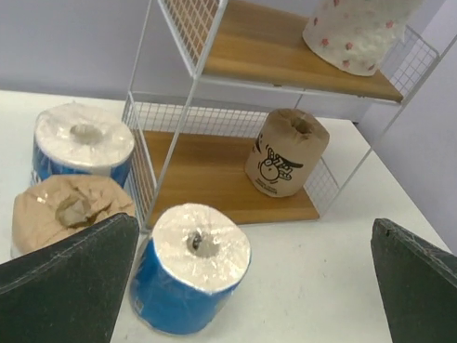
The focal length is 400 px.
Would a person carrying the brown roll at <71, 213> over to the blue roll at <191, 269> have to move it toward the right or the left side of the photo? Right.
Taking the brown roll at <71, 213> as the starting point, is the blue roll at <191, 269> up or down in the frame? Down.
